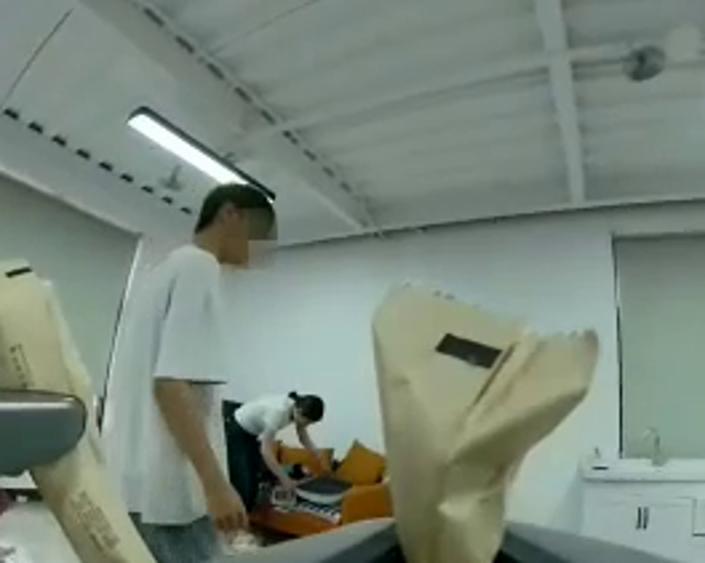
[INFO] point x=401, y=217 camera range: 3.53 metres.
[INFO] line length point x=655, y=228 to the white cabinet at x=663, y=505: 2.02 metres.
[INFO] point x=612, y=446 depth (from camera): 2.19 metres.
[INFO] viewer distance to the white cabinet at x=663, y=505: 1.56 metres.
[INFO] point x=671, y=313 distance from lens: 2.33 metres.
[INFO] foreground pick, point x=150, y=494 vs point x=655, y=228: Point x=150, y=494.
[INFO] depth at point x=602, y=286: 2.58 metres.
